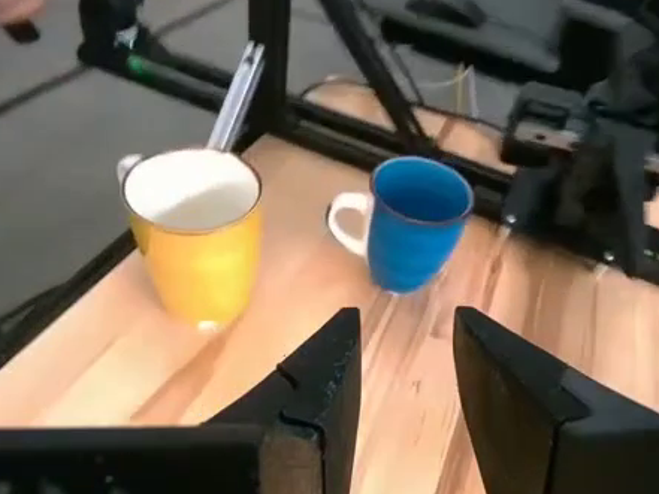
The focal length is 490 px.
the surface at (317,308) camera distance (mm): 426
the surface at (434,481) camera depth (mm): 333
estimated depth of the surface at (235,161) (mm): 369
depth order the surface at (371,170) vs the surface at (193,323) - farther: surface at (371,170)
